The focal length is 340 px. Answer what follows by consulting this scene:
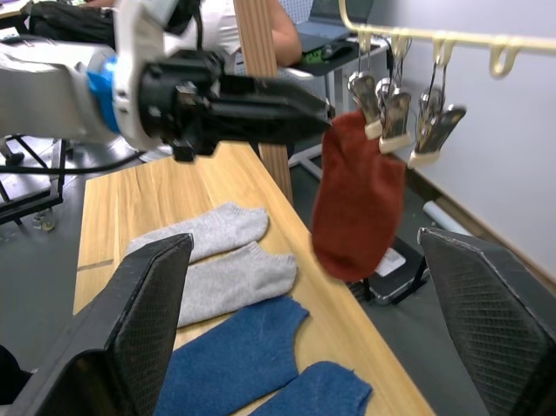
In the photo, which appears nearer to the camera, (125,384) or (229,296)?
(125,384)

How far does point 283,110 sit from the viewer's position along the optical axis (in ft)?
0.651

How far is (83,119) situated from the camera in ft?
0.718

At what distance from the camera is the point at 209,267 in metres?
0.405

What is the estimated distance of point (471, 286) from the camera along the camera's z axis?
3.06 inches

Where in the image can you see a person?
[282, 42]

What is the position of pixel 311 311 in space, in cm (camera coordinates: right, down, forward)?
(3.5, 10.9, 35.5)

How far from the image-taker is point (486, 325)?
7.2cm

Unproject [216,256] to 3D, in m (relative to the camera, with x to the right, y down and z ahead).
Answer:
(-0.078, 0.062, 0.430)

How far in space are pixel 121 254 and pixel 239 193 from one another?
0.616 feet

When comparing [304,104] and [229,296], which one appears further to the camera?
[229,296]

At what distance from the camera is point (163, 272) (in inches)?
3.17

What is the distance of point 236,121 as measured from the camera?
0.204m

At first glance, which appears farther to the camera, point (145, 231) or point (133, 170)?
point (133, 170)

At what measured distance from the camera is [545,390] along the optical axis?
6.0 cm

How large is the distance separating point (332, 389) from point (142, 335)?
27.5 cm

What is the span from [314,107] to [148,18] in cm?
10.7

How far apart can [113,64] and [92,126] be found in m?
0.042
